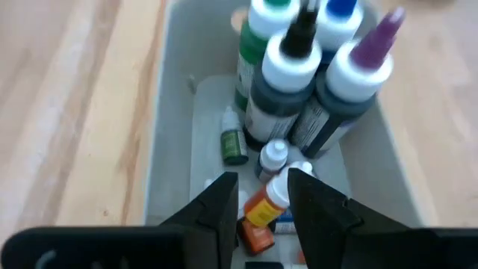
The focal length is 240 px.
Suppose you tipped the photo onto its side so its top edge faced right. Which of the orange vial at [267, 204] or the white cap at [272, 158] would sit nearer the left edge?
The orange vial.

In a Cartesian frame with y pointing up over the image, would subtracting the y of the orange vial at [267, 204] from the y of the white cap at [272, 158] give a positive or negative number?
Positive.

